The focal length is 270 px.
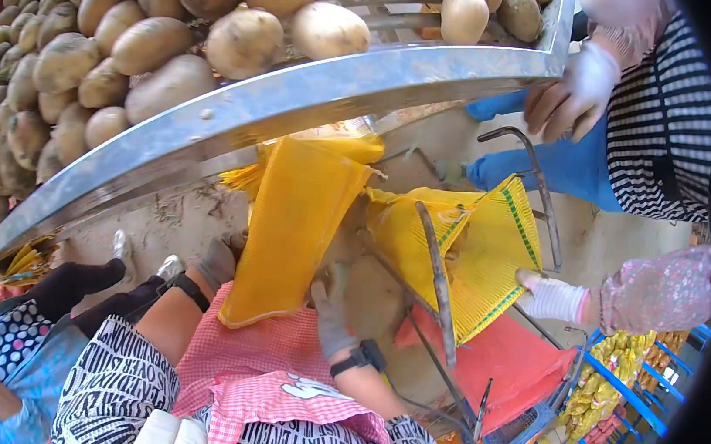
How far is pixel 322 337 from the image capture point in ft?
1.417

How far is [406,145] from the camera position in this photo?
0.979 meters

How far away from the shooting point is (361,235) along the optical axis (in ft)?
3.298

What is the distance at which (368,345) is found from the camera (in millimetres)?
460

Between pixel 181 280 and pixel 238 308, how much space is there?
0.395ft

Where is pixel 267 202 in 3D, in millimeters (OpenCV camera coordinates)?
(-133, -29, 388)

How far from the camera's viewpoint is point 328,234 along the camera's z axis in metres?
0.473

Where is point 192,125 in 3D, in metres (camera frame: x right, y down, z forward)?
(-0.089, -0.053, 0.121)

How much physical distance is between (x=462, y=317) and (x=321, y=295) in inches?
9.85

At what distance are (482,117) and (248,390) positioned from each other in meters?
1.078

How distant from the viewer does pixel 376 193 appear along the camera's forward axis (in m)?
0.942

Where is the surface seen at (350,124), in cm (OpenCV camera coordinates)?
(-0.9, -26.7, 70.4)

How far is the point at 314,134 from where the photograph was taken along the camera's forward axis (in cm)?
59.2

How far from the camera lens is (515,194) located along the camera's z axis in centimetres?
36.3

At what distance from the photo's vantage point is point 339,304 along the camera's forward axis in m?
0.477
